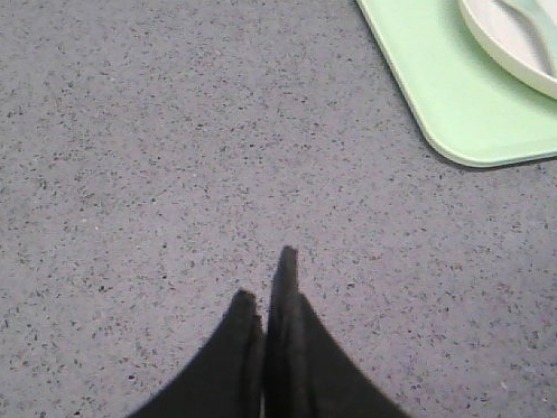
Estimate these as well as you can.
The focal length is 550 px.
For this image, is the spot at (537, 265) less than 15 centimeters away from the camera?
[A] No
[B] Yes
[A]
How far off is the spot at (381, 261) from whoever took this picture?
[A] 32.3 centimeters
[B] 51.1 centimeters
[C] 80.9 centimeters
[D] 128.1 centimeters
[A]
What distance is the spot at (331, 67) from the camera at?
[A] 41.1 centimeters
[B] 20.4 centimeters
[A]
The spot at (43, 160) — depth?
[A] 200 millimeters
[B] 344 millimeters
[B]
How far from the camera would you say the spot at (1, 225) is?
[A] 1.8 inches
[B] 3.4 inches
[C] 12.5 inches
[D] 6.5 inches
[C]
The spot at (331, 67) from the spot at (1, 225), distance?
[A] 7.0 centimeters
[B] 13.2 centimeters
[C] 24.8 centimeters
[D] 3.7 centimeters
[C]
